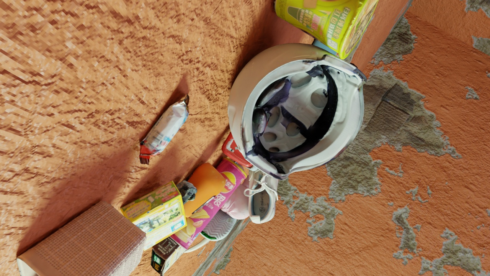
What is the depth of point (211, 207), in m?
0.750
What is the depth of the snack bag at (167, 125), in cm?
44.5
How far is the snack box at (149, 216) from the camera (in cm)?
57.3
